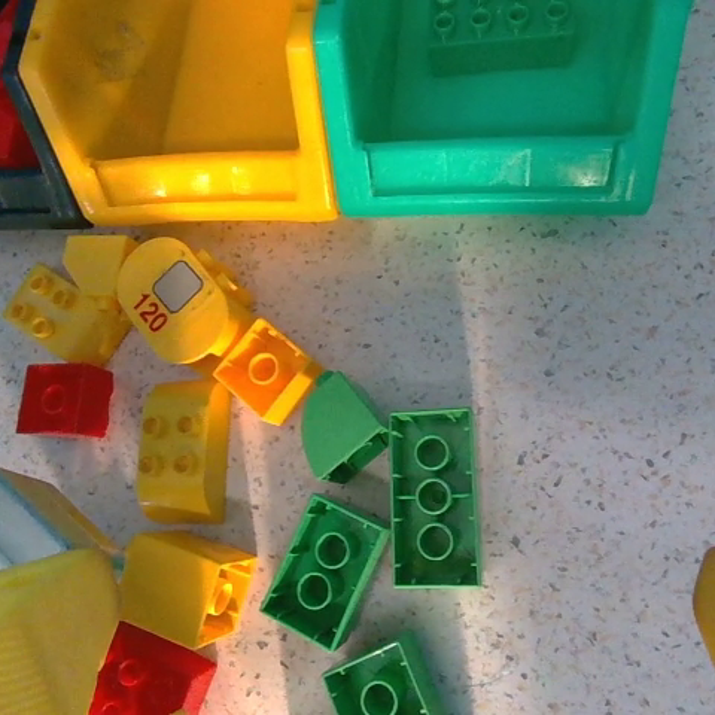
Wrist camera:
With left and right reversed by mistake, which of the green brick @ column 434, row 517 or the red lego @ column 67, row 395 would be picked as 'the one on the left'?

The green brick

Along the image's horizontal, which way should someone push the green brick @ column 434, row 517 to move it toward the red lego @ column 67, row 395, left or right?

Left

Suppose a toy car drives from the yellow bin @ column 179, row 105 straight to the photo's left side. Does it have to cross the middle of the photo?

No

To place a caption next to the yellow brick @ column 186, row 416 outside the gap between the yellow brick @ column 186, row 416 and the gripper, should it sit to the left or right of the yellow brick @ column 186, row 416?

Left

